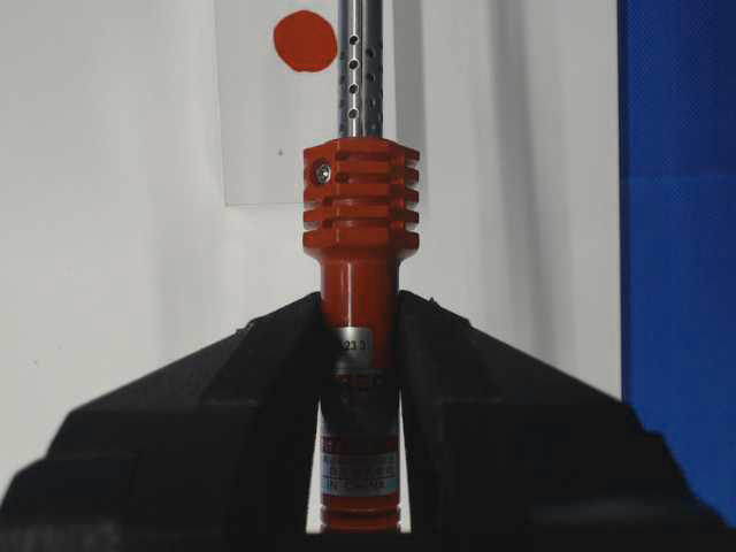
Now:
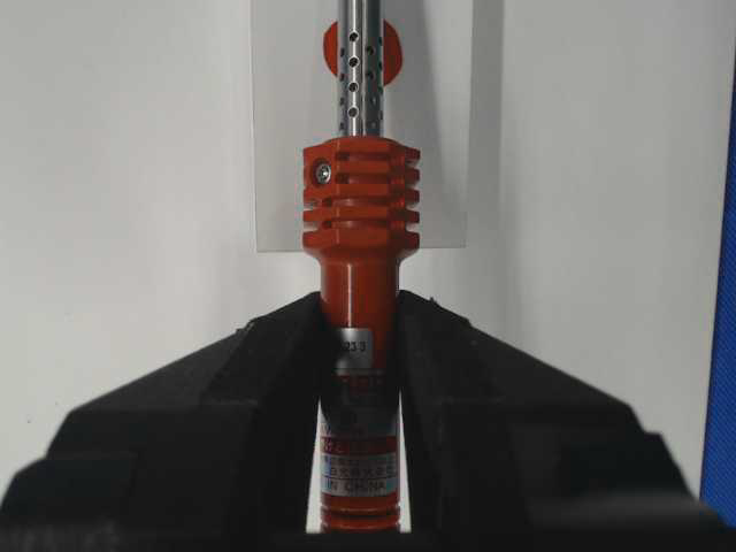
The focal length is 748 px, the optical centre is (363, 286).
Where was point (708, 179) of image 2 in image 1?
[603, 147]
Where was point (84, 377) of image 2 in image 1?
[82, 323]
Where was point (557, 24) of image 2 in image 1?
[467, 21]
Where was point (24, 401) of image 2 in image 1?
[31, 345]
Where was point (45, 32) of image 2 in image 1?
[49, 35]
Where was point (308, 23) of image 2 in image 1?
[262, 21]
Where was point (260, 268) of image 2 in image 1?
[229, 226]
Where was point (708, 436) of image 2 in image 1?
[626, 374]
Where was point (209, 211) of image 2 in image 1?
[186, 179]
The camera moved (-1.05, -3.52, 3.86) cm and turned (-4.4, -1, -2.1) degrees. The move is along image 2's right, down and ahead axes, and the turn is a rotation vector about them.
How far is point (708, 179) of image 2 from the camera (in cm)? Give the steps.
Match in image 1: (603, 147)
Lens distortion: small
With the camera's turn undone = (603, 147) rotated by (4.4, 1, 2.1) degrees = (628, 95)
Disparity in y = 95 - 179 = -84 px
Pixels from centre = 95 - 286 = -191 px
Depth = (focal length × move down - pixels from centre × move ahead) / disparity = (748 × (-3.52) - (-191) × 3.86) / (-84) = (-2632.96 - (-737.26)) / (-84) = -1895.7 / (-84) = 22.6 cm
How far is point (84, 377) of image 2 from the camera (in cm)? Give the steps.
Match in image 1: (82, 323)
Lens distortion: small
With the camera's turn undone = (82, 323) rotated by (4.4, 1, 2.1) degrees = (97, 255)
Disparity in y = 255 - 377 = -122 px
Pixels from centre = 255 - 286 = -31 px
Depth = (focal length × move down - pixels from centre × move ahead) / disparity = (748 × (-3.52) - (-31) × 3.86) / (-122) = (-2632.96 - (-119.66)) / (-122) = -2513.3 / (-122) = 20.6 cm
